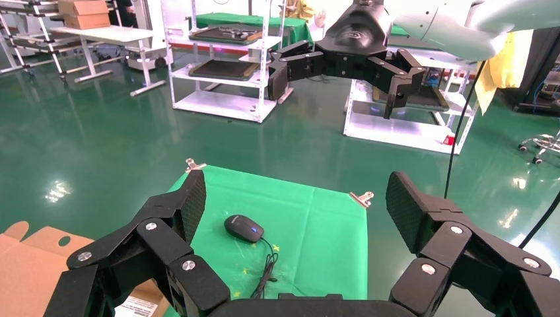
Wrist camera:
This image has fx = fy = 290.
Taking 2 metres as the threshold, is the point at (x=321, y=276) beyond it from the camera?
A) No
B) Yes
A)
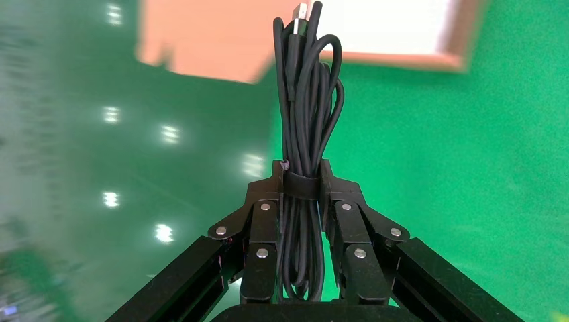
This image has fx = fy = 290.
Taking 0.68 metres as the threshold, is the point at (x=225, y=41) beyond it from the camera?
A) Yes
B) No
B)
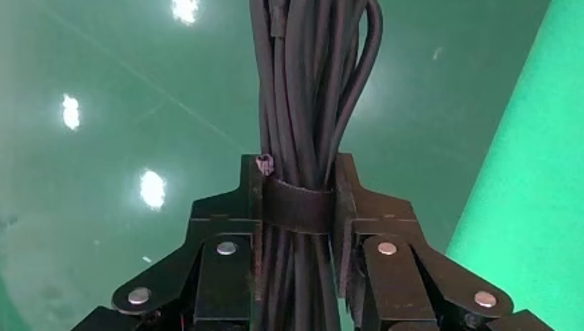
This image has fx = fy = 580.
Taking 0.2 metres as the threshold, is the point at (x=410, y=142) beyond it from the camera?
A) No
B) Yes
B)
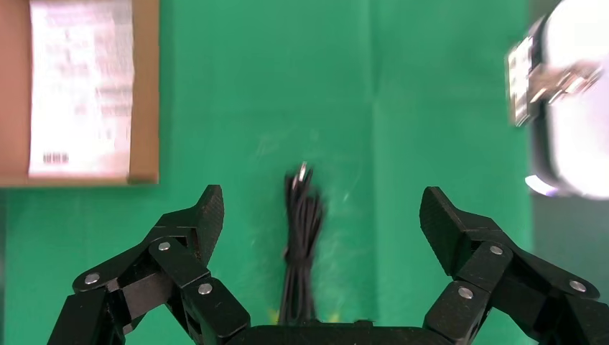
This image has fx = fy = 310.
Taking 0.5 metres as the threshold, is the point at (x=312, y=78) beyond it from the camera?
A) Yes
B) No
B)
